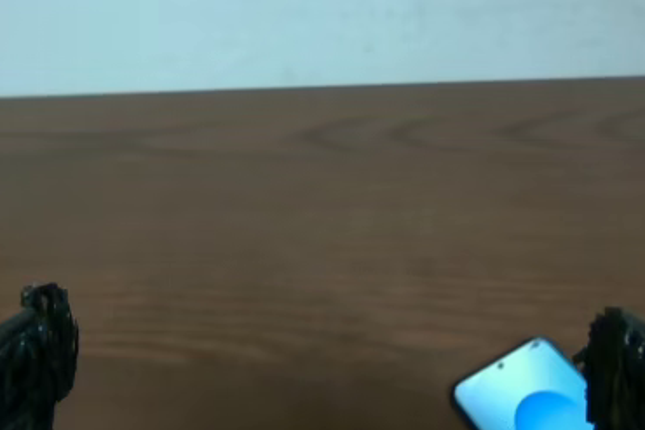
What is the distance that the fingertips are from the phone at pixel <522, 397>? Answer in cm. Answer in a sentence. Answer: It measures 27 cm.
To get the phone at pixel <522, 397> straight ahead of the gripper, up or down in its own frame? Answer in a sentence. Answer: It's down in the gripper's frame.
